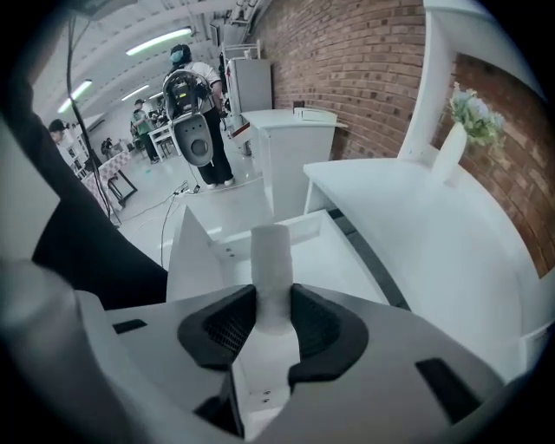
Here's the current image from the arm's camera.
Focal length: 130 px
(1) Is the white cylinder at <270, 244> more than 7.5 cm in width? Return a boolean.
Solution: False
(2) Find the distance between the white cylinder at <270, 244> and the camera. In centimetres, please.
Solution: 10.5
